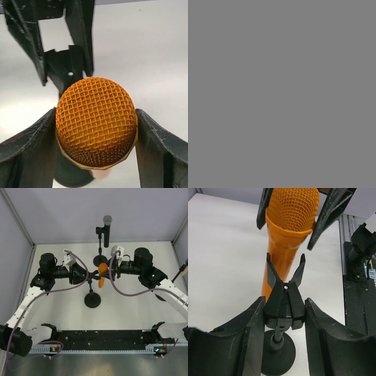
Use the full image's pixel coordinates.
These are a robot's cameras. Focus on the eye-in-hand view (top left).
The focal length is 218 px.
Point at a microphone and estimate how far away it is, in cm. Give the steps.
Pixel: (96, 122)
Endpoints: (96, 77), (96, 170)
Span in the image = 170 - 77 = 93 px
Physical span ≈ 4.7 cm
Distance = focal length * physical span / span in the image = 218 * 4.7 / 93 = 11.0 cm
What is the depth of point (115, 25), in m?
0.665
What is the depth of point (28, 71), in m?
0.552
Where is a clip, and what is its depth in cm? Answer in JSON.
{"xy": [65, 69], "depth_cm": 18.6}
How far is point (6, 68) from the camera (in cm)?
55.1
